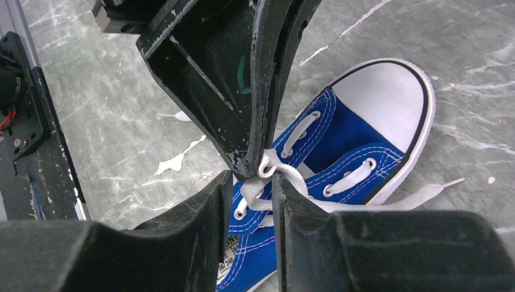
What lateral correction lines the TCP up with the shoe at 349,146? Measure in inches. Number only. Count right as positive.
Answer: +2.5
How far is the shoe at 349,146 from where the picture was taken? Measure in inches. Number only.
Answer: 7.0
